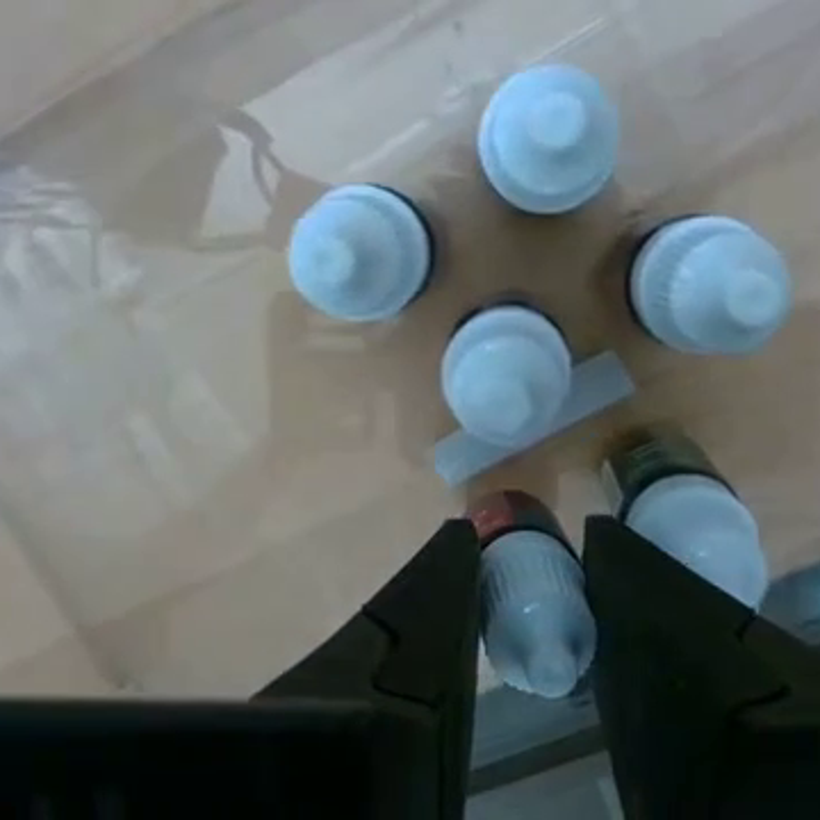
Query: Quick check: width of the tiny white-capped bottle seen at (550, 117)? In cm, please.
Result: Something like 1.7 centimetres.
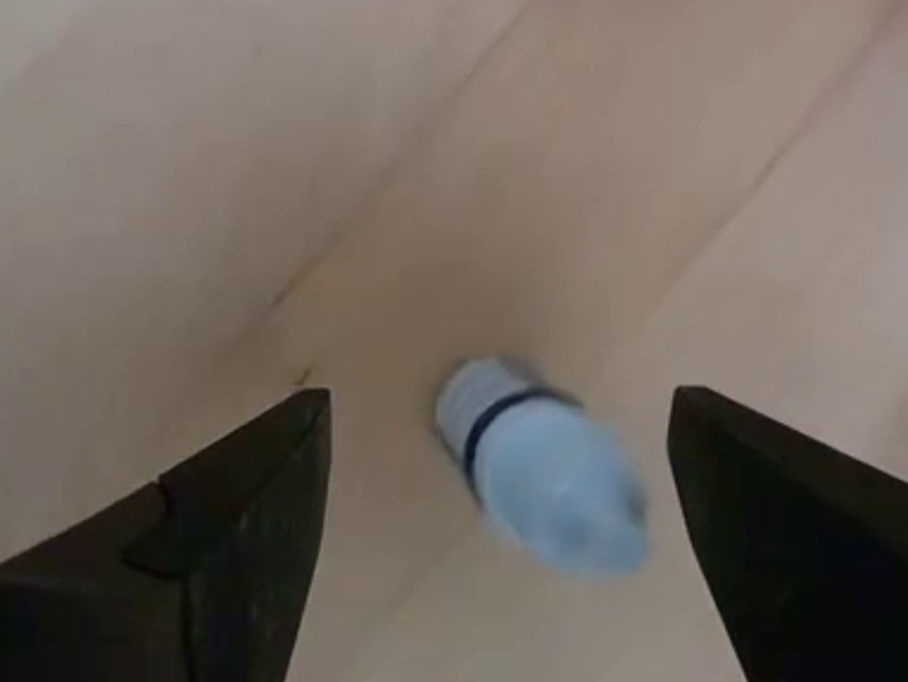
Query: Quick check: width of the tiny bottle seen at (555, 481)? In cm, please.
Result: Something like 1.7 centimetres.
